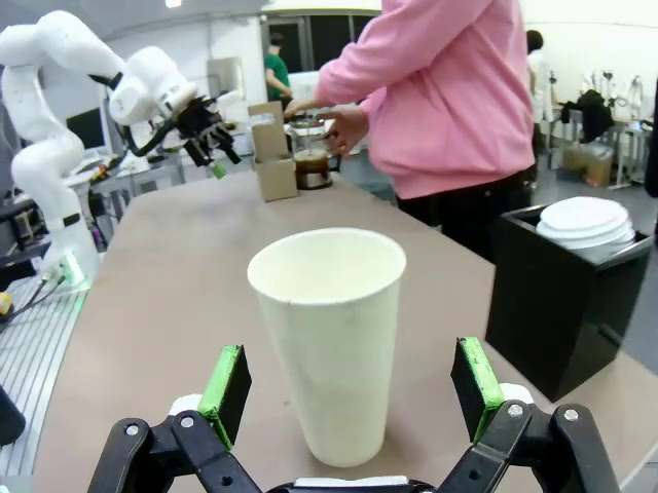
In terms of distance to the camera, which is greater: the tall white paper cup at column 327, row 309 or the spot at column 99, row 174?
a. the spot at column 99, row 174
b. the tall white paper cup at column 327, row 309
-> a. the spot at column 99, row 174
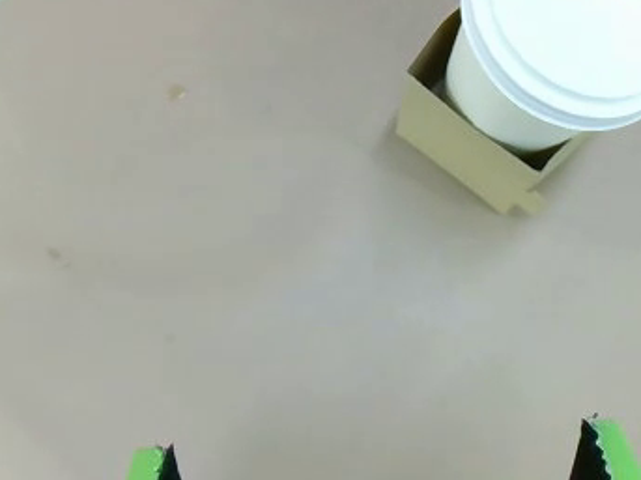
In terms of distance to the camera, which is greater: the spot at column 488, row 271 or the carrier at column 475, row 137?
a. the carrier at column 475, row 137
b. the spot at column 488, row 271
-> b. the spot at column 488, row 271
